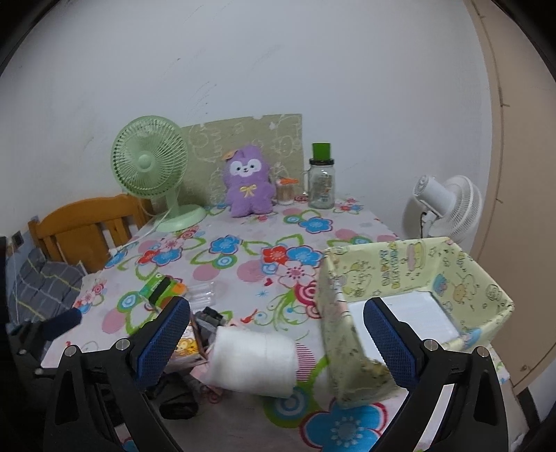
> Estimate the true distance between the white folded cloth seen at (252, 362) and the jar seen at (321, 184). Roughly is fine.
49 cm
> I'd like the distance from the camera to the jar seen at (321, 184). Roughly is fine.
57 cm
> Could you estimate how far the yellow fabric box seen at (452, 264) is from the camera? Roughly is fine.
22 cm
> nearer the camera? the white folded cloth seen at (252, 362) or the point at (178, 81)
The white folded cloth seen at (252, 362)
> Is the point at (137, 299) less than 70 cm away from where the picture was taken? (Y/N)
Y
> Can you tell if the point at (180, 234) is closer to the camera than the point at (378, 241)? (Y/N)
N
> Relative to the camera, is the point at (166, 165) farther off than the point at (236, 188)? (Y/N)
N
